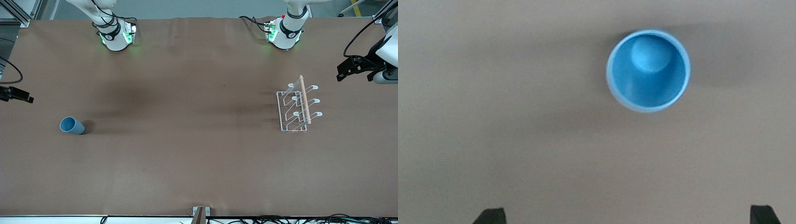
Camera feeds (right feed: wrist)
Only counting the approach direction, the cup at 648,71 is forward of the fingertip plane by 34 centimeters.
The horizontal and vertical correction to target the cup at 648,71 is 0 centimeters right and 1 centimeter up.
